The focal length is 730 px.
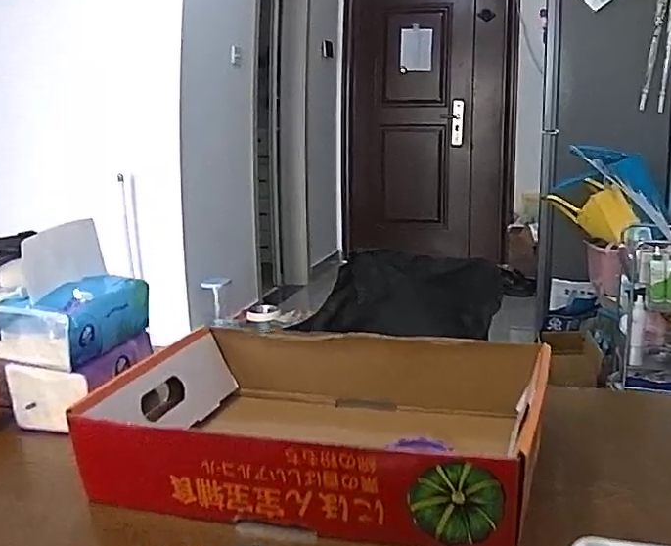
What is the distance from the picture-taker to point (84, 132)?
3008 millimetres

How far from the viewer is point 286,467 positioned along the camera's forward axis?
0.443 m

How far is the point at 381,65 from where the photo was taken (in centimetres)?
482.1

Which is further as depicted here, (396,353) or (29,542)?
(396,353)

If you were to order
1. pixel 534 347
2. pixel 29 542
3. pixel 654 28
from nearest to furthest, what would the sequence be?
pixel 29 542
pixel 534 347
pixel 654 28

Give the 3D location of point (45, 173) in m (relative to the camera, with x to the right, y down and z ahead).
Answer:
(-1.328, -0.474, 3.103)

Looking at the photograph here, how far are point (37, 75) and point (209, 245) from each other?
114.4cm

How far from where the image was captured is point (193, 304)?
310.3 centimetres

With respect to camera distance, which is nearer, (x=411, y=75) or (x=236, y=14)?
(x=236, y=14)

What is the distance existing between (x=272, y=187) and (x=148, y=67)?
1.331m

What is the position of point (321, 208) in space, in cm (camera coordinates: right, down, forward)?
(-10.0, -41.9, 479.1)

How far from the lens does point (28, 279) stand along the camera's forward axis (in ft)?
2.025

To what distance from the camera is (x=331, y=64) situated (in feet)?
15.647

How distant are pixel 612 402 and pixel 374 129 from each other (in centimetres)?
440.6

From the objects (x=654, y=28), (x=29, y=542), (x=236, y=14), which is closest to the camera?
(x=29, y=542)

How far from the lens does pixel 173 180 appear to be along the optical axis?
2952 mm

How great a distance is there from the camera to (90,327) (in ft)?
2.092

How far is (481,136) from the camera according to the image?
15.486 ft

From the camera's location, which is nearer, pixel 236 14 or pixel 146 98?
pixel 146 98

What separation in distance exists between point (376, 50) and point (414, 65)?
0.931 feet

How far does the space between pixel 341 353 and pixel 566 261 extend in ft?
8.367

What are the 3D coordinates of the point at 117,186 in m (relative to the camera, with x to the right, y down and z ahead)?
(-0.941, -0.383, 3.016)

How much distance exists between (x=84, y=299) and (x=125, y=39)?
2.546 meters
